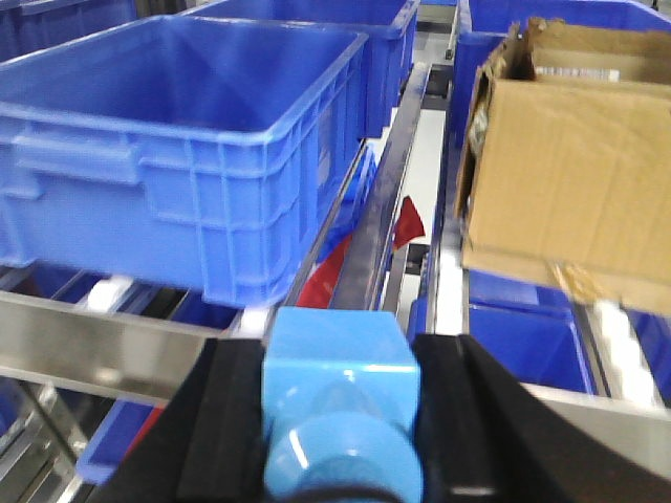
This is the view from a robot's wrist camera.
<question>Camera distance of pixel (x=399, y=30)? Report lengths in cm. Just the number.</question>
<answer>71.8</answer>
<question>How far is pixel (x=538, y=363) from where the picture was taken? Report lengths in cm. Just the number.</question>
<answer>104.9</answer>
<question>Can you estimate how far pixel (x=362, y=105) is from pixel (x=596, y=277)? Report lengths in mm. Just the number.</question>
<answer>414</answer>
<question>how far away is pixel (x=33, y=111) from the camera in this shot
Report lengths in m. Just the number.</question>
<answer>0.393</answer>
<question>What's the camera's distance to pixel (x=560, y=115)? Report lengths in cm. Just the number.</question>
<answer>40.5</answer>
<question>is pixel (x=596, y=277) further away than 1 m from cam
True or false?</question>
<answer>False.</answer>
